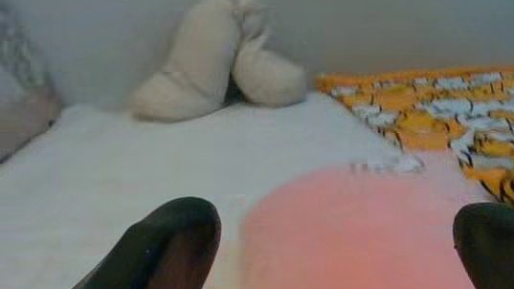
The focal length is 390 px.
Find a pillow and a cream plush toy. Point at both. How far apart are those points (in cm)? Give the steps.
Pillow: pixel (29, 98), depth ~ 96.5 cm
Cream plush toy: pixel (222, 35), depth ~ 100.3 cm
Offset across the image ~ 50.2 cm
Depth offset = 100.3 - 96.5 = 3.8 cm
Straight-line distance = sqrt(offset across the image**2 + depth offset**2) = sqrt(50.2**2 + 3.8**2) = 50.3 cm
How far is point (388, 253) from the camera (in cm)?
25.6
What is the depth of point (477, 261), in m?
0.096
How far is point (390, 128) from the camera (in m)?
0.850
